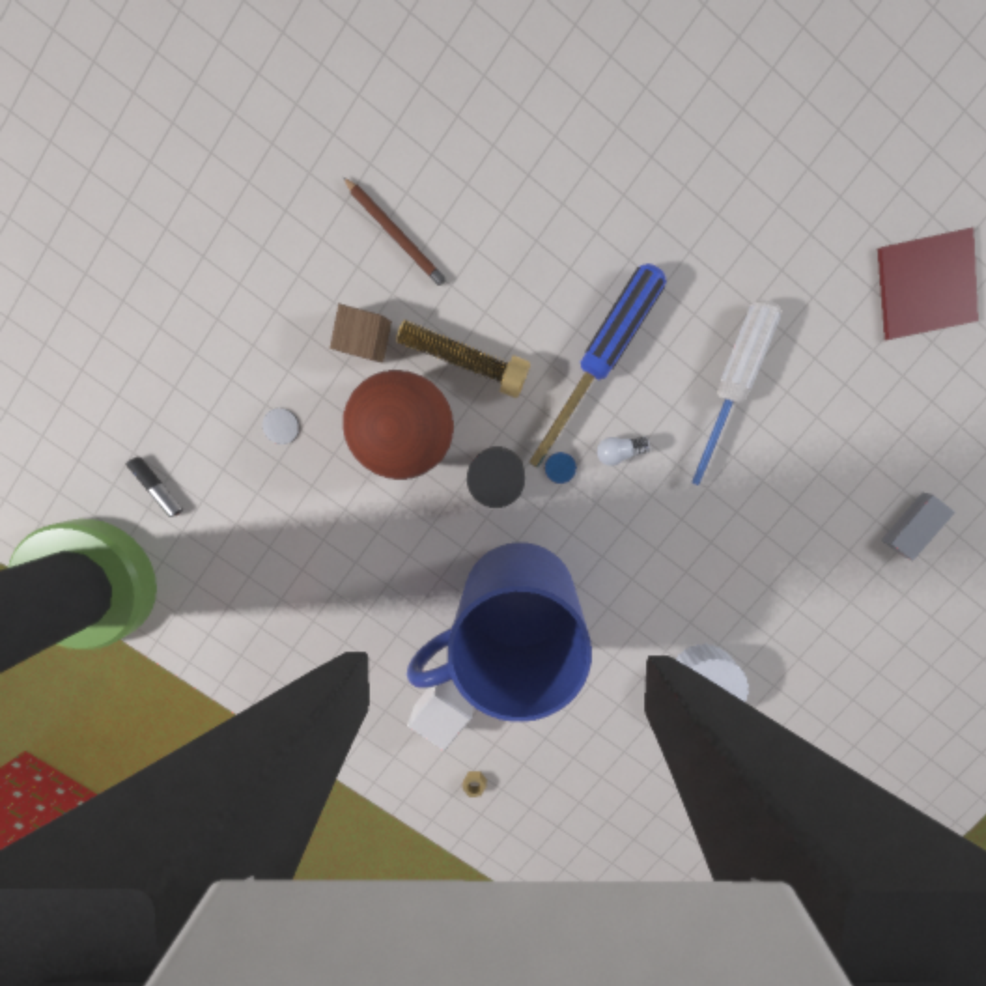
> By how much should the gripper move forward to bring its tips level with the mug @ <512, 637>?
Ignoring sideways offset, the mug @ <512, 637> is ahead of the fingertips along the gripper's pointing direction by 251 mm.
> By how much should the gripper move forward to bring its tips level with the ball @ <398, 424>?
Ignoring sideways offset, the ball @ <398, 424> is ahead of the fingertips along the gripper's pointing direction by 183 mm.
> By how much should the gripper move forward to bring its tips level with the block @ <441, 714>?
Ignoring sideways offset, the block @ <441, 714> is ahead of the fingertips along the gripper's pointing direction by 225 mm.
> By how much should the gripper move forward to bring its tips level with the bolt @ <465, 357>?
Ignoring sideways offset, the bolt @ <465, 357> is ahead of the fingertips along the gripper's pointing direction by 229 mm.
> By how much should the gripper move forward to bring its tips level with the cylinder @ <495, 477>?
Ignoring sideways offset, the cylinder @ <495, 477> is ahead of the fingertips along the gripper's pointing direction by 219 mm.
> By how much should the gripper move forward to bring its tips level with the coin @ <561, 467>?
Ignoring sideways offset, the coin @ <561, 467> is ahead of the fingertips along the gripper's pointing direction by 247 mm.
